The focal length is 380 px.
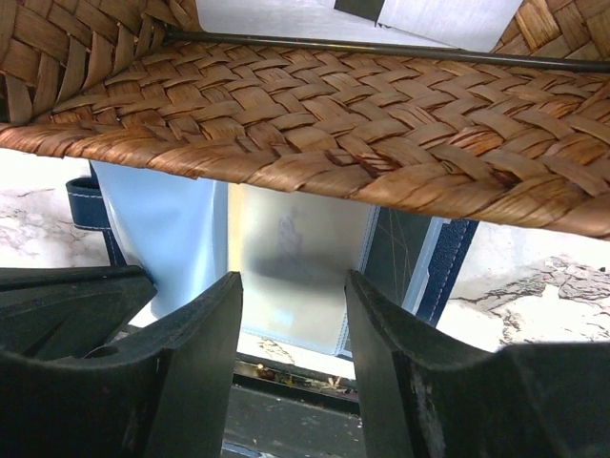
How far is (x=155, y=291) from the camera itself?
183mm

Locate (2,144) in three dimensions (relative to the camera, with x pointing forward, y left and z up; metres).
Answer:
(0.074, 0.061, 0.017)

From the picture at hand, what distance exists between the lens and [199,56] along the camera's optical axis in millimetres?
116

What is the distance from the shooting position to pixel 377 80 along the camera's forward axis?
0.10m

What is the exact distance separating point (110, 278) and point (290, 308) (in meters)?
0.08

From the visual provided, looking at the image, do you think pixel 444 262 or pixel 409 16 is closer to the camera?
pixel 409 16

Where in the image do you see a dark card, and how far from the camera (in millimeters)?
(396, 252), 144 millimeters

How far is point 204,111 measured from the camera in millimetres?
82

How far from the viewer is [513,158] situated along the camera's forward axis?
0.07 m

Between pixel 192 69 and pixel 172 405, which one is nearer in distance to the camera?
pixel 172 405

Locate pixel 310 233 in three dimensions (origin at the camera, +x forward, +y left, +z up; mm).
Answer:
(146, -1, -1)

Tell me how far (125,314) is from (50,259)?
71 millimetres

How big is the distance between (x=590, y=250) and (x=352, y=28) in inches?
4.35

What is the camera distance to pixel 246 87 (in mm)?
95

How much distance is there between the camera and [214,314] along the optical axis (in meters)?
0.10

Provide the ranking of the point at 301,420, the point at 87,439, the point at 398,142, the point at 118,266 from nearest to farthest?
the point at 87,439
the point at 398,142
the point at 118,266
the point at 301,420

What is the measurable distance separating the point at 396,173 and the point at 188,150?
3.6 centimetres

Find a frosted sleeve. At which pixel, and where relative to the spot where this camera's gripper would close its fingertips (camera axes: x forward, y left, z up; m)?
(291,248), offset (0.003, 0.001, 0.013)

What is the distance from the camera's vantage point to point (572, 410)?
1.17 inches
